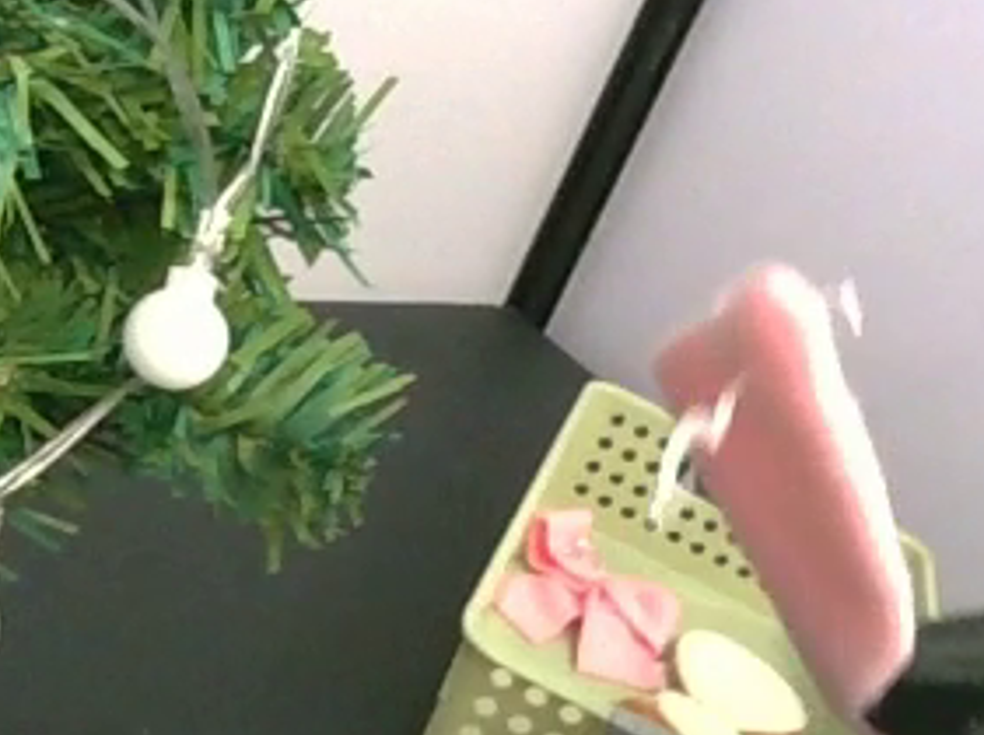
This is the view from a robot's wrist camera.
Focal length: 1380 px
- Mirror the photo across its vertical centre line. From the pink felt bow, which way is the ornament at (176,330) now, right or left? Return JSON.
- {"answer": "right"}
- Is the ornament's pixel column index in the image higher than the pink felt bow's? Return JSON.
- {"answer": "no"}
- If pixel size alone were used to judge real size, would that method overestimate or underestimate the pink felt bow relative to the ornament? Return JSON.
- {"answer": "underestimate"}
